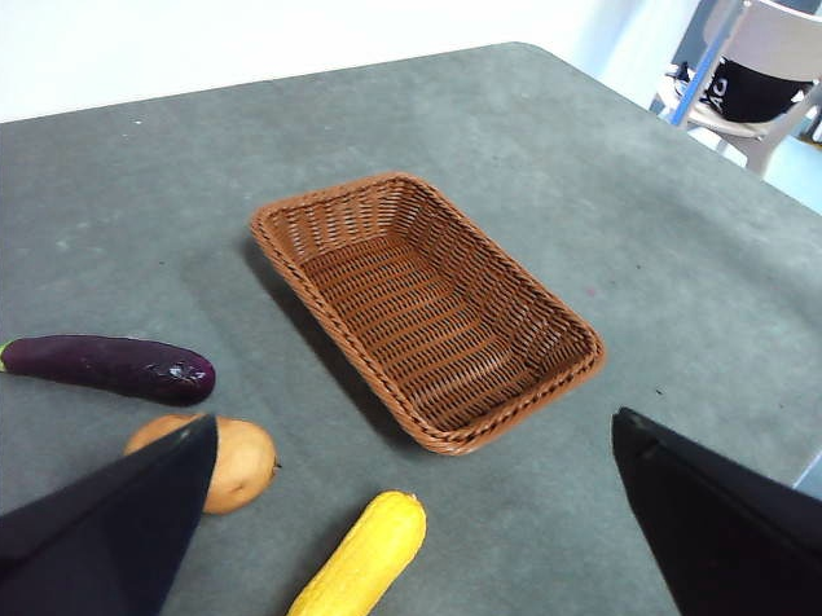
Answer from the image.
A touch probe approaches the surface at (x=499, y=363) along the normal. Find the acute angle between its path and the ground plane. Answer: Around 86°
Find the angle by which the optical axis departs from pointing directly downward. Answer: Around 46°
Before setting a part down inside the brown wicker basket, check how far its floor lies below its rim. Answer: Around 5.7 cm
